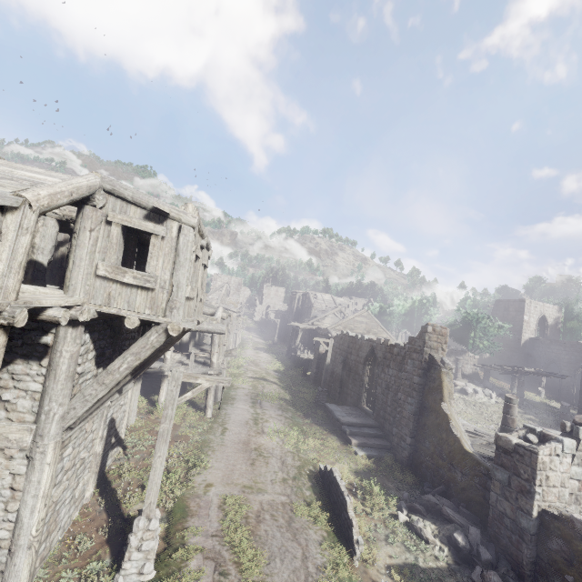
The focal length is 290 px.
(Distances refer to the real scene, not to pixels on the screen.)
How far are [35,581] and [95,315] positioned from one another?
5956mm

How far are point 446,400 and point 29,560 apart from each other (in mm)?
13995

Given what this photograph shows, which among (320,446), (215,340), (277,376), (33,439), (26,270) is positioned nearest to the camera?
(33,439)

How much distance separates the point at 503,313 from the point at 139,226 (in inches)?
1741

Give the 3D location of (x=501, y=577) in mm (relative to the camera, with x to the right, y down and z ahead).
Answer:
(5980, 8149, 8266)

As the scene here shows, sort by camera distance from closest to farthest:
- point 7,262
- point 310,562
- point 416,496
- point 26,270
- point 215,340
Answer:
point 7,262
point 310,562
point 26,270
point 416,496
point 215,340

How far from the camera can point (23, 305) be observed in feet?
15.5

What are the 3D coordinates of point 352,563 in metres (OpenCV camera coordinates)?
(1.74, 7.71, 8.23)

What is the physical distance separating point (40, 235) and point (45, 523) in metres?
7.42

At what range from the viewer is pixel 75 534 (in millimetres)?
7609

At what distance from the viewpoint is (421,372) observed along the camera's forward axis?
46.0 ft

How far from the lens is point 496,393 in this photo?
26.7 metres

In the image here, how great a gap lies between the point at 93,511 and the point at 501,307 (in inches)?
1774

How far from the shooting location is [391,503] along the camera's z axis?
35.6 ft

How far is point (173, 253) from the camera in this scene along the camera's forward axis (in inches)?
284

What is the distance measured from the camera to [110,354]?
29.3 ft

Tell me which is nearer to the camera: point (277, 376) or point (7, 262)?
point (7, 262)

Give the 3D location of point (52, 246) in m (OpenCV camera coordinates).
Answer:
(-7.28, -1.35, 8.88)

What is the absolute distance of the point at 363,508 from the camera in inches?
413

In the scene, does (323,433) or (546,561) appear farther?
(323,433)

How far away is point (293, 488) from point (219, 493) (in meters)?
2.65

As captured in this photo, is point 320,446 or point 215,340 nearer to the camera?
point 320,446

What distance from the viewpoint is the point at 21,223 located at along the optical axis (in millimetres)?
4617
